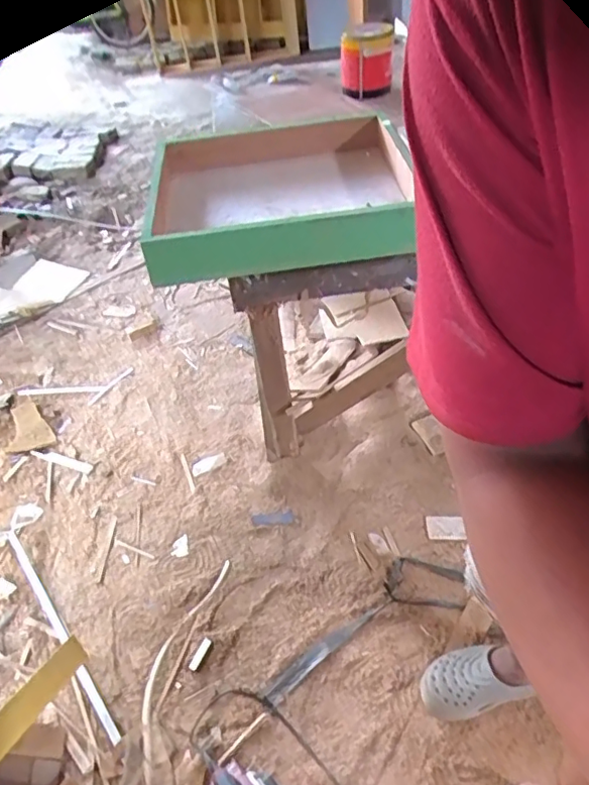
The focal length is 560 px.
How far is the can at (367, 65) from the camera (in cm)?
167.6
